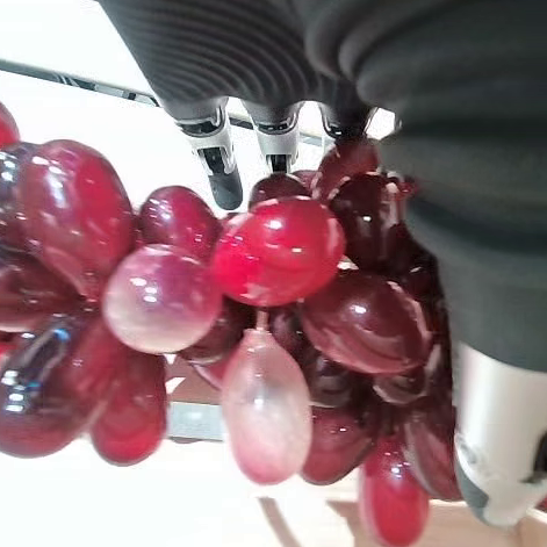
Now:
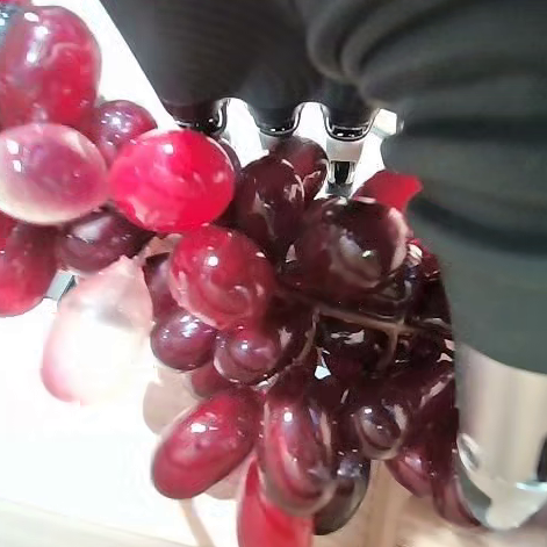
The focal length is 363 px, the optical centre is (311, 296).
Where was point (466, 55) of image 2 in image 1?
on the gripper
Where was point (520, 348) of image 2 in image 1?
on the gripper
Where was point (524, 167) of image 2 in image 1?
on the gripper
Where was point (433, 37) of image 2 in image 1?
on the gripper
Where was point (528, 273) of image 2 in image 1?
on the gripper
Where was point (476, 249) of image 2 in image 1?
on the gripper
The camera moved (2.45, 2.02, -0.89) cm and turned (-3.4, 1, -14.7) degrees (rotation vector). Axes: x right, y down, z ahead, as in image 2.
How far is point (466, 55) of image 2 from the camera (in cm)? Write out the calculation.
Same point in image 1: it moves with the camera, so can't triangulate
Depth ≈ 4.7 cm
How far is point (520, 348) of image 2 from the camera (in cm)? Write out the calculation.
Same point in image 1: it moves with the camera, so can't triangulate
Depth ≈ 6.4 cm
